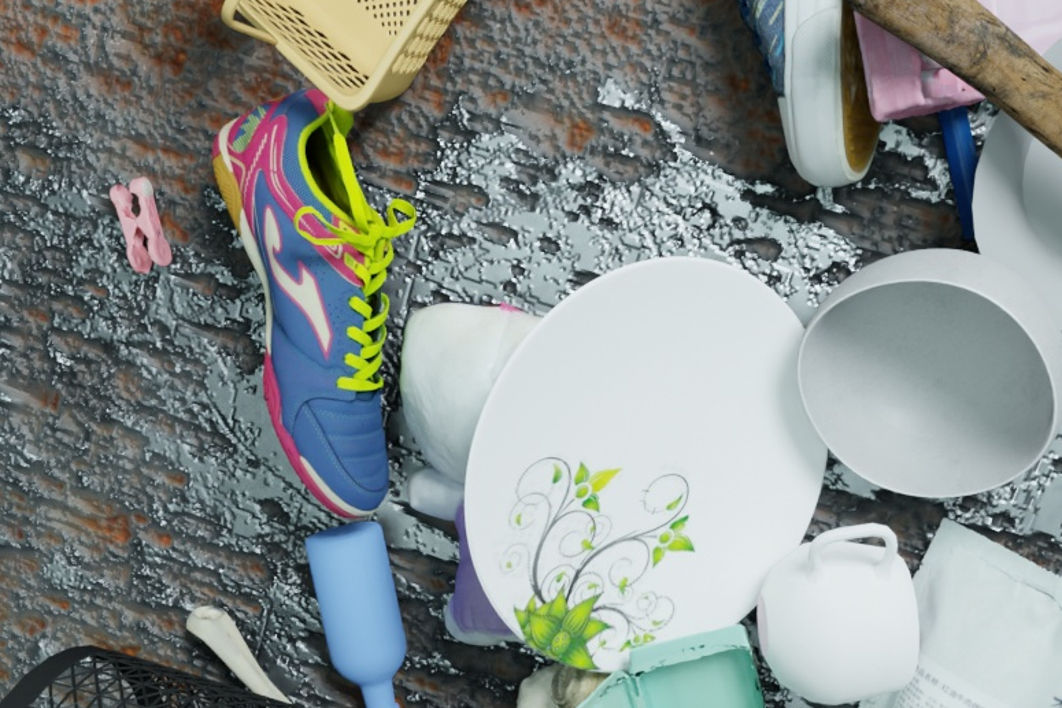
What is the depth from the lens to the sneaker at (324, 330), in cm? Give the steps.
Opposite edges: (286, 95), (378, 506)
Physical span parallel to the image plane: about 23.7 cm
Span in the image = sqrt((378 - 286)^2 + (506 - 95)^2) = 421 px
Focal length: about 1260 px
Distance = focal length * physical span / span in the image = 1260 * 23.7 / 421 = 70.9 cm
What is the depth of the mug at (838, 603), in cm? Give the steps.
Opposite edges: (839, 527), (839, 704)
Physical span parallel to the image plane: about 9.7 cm
Span in the image = 704 - 527 = 177 px
Distance = focal length * physical span / span in the image = 1260 * 9.7 / 177 = 69.1 cm
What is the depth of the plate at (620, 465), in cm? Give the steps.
Opposite edges: (617, 268), (615, 669)
Physical span parallel to the image plane: about 21.7 cm
Span in the image = sqrt((617 - 615)^2 + (669 - 268)^2) = 401 px
Distance = focal length * physical span / span in the image = 1260 * 21.7 / 401 = 68.2 cm
